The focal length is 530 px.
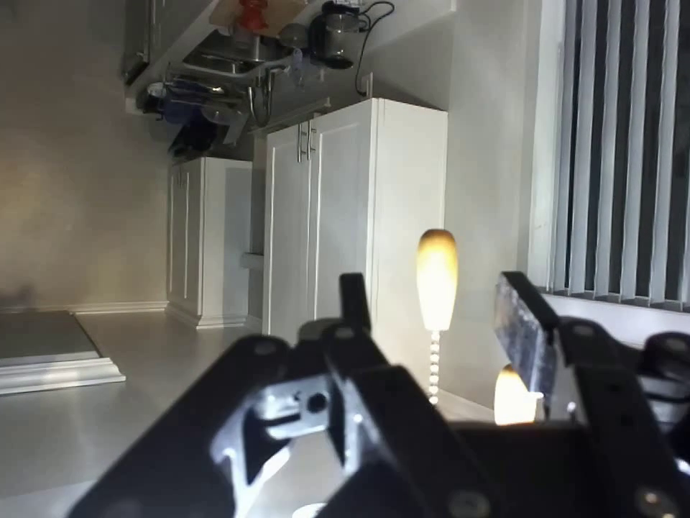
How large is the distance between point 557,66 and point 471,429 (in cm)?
172.6

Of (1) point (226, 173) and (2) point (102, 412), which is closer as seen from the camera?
(2) point (102, 412)

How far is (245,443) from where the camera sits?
0.103m

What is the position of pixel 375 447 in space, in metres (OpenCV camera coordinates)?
(0.005, 0.031, 0.088)

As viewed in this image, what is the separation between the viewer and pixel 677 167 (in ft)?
4.277

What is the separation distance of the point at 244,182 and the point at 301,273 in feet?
3.762

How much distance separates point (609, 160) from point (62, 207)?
9.969 ft

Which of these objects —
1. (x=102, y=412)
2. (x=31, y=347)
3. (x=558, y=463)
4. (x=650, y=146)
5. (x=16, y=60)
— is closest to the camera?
(x=558, y=463)

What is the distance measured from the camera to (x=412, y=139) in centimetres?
193.5

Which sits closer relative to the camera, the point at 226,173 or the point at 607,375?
the point at 607,375

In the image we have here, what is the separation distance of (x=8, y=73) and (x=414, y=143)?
254.3 centimetres

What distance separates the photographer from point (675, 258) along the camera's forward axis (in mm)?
1321

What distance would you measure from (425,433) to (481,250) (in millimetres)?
1839

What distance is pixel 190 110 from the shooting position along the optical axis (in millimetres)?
3175

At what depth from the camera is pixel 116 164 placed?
11.201 feet

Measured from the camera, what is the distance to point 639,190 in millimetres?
1384

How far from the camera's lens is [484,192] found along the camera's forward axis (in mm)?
1835

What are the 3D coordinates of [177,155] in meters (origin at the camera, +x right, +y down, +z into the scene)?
(-1.126, -0.696, 3.550)

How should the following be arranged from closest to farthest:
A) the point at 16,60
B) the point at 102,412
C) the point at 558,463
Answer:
the point at 558,463
the point at 102,412
the point at 16,60

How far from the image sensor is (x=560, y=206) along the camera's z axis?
5.223 feet

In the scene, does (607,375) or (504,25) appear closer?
(607,375)

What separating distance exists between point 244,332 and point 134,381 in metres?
1.143

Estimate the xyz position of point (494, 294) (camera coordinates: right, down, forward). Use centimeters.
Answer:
(51.6, 12.3, 182.9)
